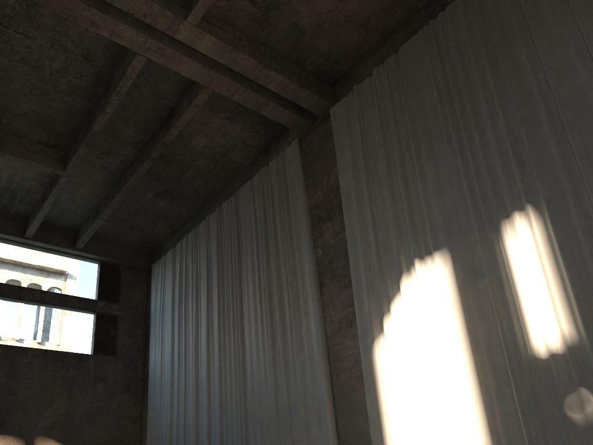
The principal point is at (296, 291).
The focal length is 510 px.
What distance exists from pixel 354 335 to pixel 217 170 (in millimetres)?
6745

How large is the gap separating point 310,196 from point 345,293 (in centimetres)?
264

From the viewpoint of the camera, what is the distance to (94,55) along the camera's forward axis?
9998mm

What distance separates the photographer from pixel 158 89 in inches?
430

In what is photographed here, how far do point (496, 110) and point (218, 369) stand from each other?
27.0ft

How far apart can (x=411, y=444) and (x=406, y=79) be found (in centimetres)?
637

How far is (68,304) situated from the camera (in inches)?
608

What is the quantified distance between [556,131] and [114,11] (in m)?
7.42

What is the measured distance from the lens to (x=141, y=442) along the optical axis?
50.4 ft

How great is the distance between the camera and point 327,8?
9456 millimetres

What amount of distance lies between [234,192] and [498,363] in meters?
9.05

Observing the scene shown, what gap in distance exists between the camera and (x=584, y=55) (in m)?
6.76

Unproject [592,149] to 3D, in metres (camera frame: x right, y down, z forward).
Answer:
(3.74, -1.79, 6.44)

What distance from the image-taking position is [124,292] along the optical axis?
16760 millimetres

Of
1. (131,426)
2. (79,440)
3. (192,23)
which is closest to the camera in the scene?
(192,23)

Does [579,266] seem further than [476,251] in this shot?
No

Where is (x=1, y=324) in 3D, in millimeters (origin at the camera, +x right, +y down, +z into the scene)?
(-22253, 2518, 38382)

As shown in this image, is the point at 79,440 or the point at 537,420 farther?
the point at 79,440

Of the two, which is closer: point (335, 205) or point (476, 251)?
point (476, 251)

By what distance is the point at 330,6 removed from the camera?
9.42 m

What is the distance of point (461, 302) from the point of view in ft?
24.5

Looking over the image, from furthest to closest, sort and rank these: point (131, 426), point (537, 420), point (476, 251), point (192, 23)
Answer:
point (131, 426)
point (192, 23)
point (476, 251)
point (537, 420)

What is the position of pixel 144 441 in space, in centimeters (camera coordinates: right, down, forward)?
(-455, 450, 1523)
